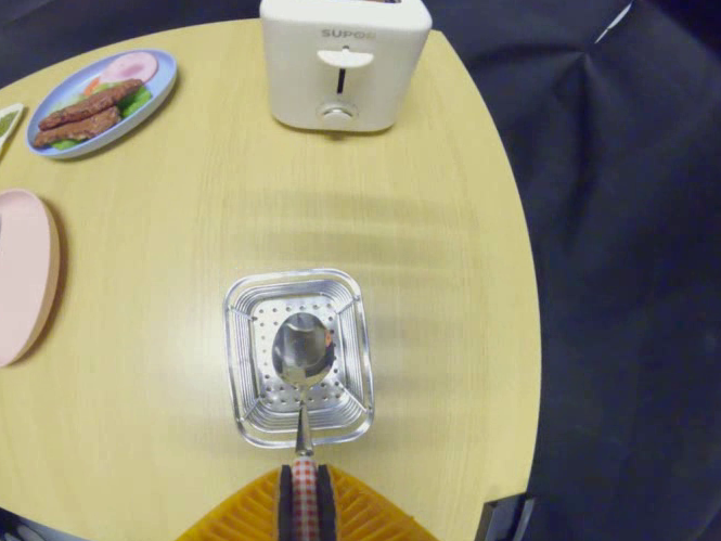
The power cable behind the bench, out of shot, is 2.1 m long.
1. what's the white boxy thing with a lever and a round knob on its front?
It's a toaster.
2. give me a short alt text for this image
Wrist camera view of a tabletop with kitchen items
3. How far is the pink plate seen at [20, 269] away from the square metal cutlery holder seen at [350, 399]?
0.367 meters
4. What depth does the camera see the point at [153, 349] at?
0.249 meters
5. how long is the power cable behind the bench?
2.1 m
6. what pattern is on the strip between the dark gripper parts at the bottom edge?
It has a red and white checked pattern.
